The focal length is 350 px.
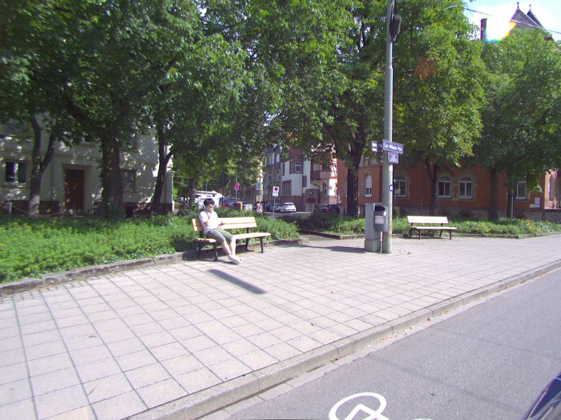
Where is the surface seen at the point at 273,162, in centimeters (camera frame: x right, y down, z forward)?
(-133, -921, 6997)

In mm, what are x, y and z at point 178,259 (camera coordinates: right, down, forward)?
(-2115, 980, 7252)

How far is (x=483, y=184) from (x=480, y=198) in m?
1.32

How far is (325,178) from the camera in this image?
54764 millimetres

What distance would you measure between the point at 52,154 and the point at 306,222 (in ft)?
59.2

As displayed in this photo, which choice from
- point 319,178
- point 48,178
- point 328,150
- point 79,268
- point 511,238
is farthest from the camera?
point 319,178

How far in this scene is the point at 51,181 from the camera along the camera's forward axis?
23050 millimetres

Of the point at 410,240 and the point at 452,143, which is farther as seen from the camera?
the point at 452,143

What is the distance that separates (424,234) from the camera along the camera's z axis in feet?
46.2

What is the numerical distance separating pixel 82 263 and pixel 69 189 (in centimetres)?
2216

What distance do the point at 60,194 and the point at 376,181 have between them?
2716 cm

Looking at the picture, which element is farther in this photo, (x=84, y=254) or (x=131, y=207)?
(x=131, y=207)

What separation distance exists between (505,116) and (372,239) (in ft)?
42.2

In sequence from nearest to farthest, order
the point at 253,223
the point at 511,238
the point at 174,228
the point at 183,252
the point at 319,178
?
the point at 183,252
the point at 174,228
the point at 253,223
the point at 511,238
the point at 319,178

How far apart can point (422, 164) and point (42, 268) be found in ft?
113

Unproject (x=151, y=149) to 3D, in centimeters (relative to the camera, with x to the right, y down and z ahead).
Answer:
(-1014, -457, 2758)

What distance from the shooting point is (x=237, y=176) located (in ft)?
161

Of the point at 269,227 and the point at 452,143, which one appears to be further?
the point at 452,143

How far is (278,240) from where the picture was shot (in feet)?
32.8

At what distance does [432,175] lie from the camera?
3132 cm

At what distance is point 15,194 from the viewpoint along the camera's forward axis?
2168cm

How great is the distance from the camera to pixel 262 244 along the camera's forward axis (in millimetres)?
9478

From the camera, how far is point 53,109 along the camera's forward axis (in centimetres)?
989
